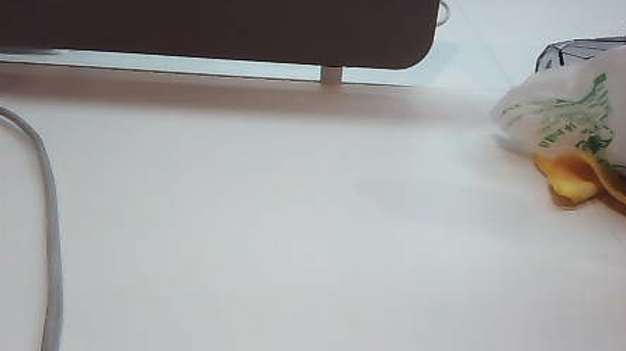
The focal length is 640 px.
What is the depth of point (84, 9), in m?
0.636
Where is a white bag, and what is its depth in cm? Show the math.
Position in the image: (616, 107)
Edge pixels: (580, 65), (614, 169)
Apparent size = √((614 - 580)² + (169 - 65)²) = 109 px
Physical size ≈ 8.0 cm
Depth = focal length × physical size / apparent size = 640 × 8.0 / 109 = 47.0 cm
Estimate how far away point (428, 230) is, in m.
0.430
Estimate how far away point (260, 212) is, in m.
0.442
